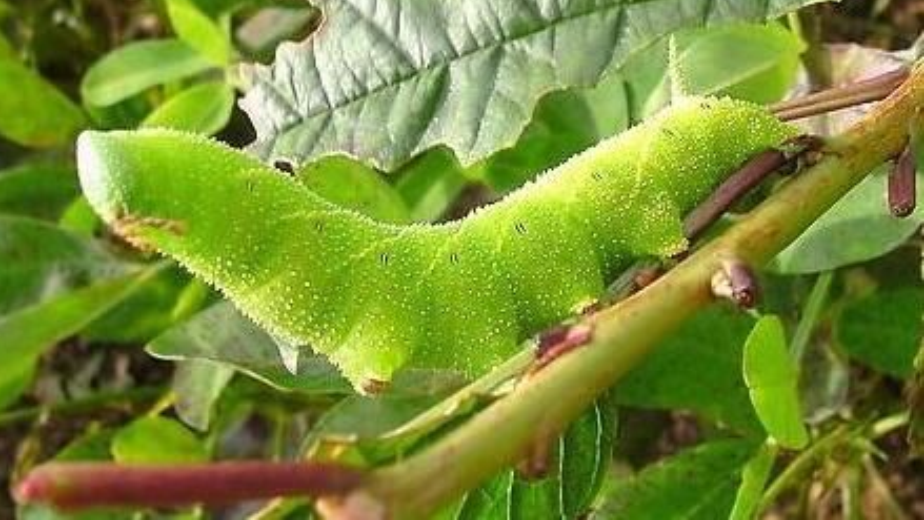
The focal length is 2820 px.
shallower of the spot at <434, 297> and the spot at <384, 15>: spot at <434, 297>
sensor-to-leaf midrib at <501, 41> distance (inches): 12
farther from camera (the spot at <714, 329> vs the spot at <499, 297>): spot at <714, 329>
